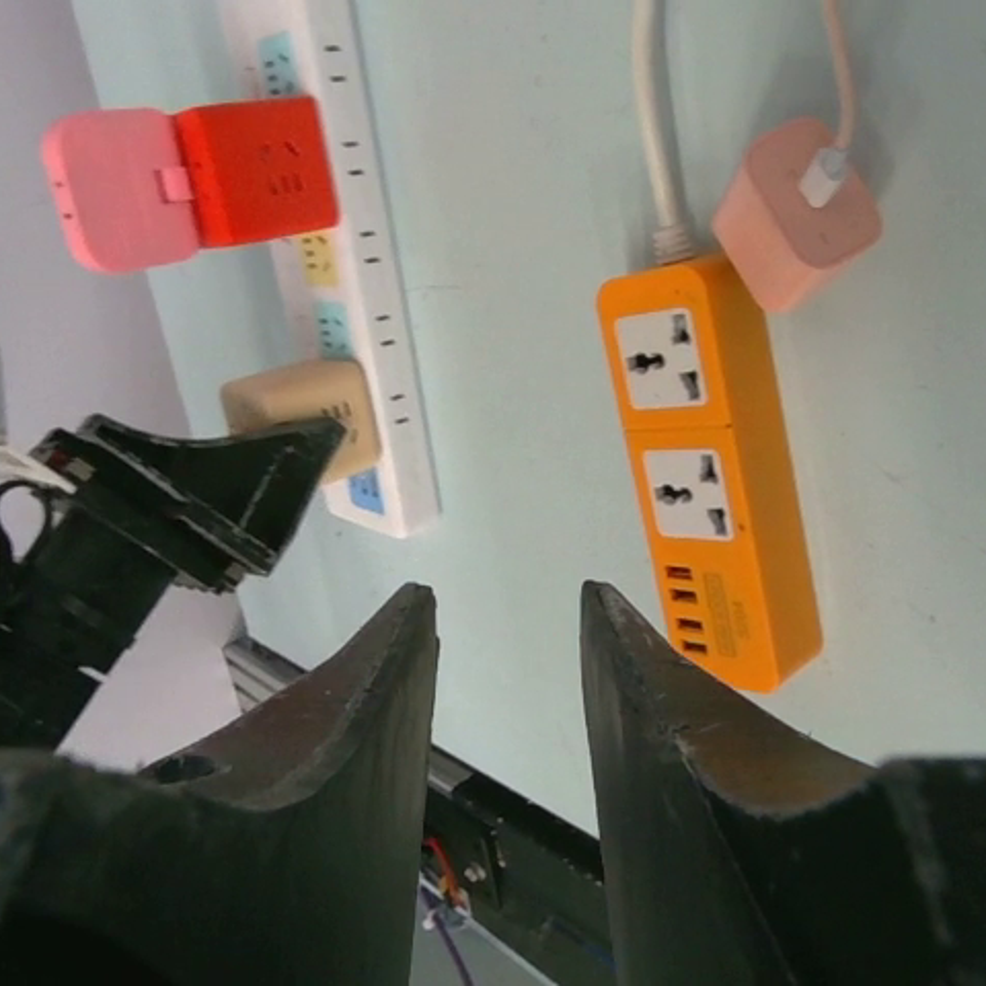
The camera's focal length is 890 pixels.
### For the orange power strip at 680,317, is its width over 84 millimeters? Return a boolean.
false

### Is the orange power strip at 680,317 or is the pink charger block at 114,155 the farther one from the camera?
the pink charger block

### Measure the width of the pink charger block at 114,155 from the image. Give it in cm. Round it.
around 6 centimeters

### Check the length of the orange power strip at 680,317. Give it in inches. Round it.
around 6 inches

